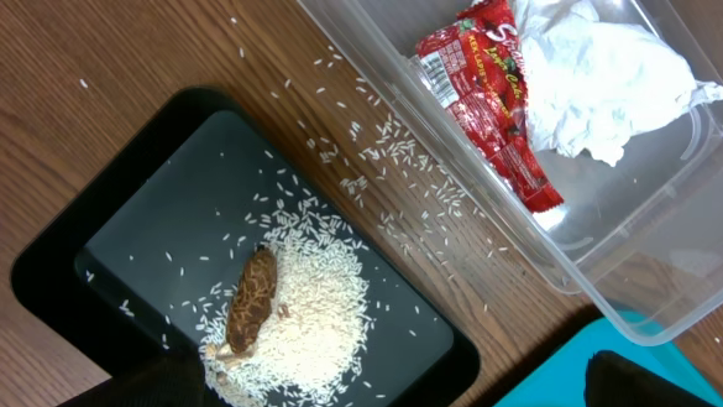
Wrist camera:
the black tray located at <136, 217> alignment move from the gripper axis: left: 0.184 metres; down: 0.048 metres
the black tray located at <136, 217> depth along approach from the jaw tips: 0.185 metres
